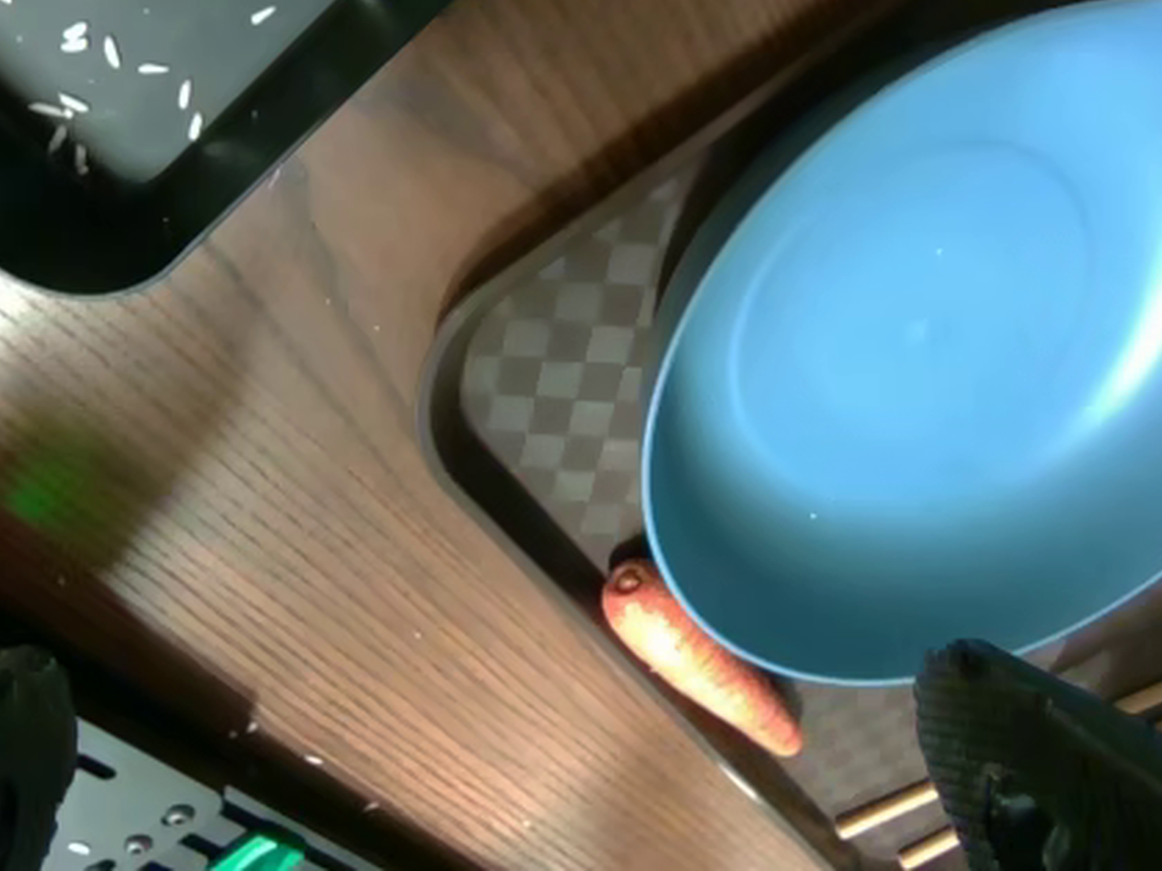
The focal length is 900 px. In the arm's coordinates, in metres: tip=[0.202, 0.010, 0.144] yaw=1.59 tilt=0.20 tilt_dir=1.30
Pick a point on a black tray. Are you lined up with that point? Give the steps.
Black tray: pixel (84, 236)
Where the gripper would land: (369, 216)
Gap right in the image ≈ -0.064 m
Gap up in the image ≈ 0.005 m, ignoring height (the point only appears below the landing spot because of the viewpoint)
Image right, in the arm's axes = (cos(yaw), sin(yaw)) = (cos(1.59), sin(1.59)) = (-0.019, 1.000)
Image up, in the arm's axes = (-sin(yaw), cos(yaw)) = (-1.000, -0.019)
Move = gap right × image right + gap up × image up = -0.064 × (-0.019, 1.000) + 0.005 × (-1.000, -0.019) = (-0.004, -0.064) m
Goal = tip + move = (0.202, 0.010) + (-0.004, -0.064) = (0.198, -0.054) m
Distance to move = √((-0.004)² + (-0.064)²) = 0.064 m
Lined up (within 0.02 m)? 0.064 ≥ 0.02, so no
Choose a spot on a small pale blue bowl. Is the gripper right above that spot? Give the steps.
Small pale blue bowl: pixel (1019, 313)
Where the gripper would land: (369, 216)
Gap right in the image ≈ 0.192 m
Gap up in the image ≈ -0.039 m
Image right, in the arm's axes = (cos(yaw), sin(yaw)) = (cos(1.59), sin(1.59)) = (-0.019, 1.000)
Image up, in the arm's axes = (-sin(yaw), cos(yaw)) = (-1.000, -0.019)
Move = gap right × image right + gap up × image up = 0.192 × (-0.019, 1.000) + (-0.039) × (-1.000, -0.019) = (0.035, 0.193) m
Goal = tip + move = (0.202, 0.010) + (0.035, 0.193) = (0.237, 0.203) m
Distance to move = √(0.035² + 0.193²) = 0.196 m
Lined up (within 0.02 m)? 0.196 ≥ 0.02, so no
